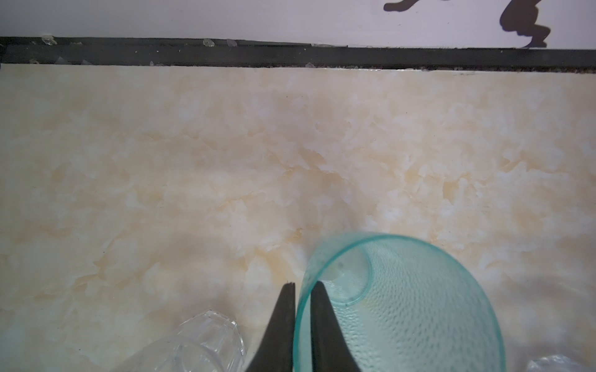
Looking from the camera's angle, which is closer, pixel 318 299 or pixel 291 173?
pixel 318 299

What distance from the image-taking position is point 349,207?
0.199m

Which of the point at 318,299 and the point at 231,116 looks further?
the point at 231,116

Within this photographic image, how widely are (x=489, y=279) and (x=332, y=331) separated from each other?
205 mm

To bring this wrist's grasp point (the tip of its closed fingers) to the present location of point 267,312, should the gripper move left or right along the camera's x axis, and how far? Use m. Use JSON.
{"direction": "left", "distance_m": 0.030}

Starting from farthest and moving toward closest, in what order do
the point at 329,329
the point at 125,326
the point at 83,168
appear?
the point at 83,168 → the point at 125,326 → the point at 329,329

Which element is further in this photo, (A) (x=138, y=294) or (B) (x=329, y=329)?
(A) (x=138, y=294)

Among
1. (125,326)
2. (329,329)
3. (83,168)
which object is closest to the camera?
(329,329)

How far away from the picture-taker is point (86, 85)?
0.727 ft

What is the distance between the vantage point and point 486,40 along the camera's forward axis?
0.761ft

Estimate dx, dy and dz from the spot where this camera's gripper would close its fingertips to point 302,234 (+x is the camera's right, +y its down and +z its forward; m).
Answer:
(0.002, 0.000, 0.101)

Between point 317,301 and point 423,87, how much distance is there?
22.4 centimetres

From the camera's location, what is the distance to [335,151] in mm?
207

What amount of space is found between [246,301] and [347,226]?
0.112 m

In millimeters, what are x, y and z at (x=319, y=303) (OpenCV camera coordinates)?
(7, 44, 77)

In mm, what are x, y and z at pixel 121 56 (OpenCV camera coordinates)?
(-205, -128, 236)

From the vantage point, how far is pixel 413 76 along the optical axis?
0.217 m

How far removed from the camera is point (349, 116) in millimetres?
212

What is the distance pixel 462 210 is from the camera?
0.196m

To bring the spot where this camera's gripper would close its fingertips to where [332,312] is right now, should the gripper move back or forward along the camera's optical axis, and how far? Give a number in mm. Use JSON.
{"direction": "back", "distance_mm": 22}

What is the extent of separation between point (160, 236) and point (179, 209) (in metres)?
0.028

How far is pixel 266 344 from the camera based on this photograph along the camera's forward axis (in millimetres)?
61

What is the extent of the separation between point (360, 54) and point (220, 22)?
158mm

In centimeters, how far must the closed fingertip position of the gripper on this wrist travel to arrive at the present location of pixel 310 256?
10.0

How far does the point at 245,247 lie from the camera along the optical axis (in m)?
0.194

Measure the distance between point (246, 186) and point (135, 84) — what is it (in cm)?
16.0

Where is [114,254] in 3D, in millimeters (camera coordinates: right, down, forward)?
(-176, 68, 195)
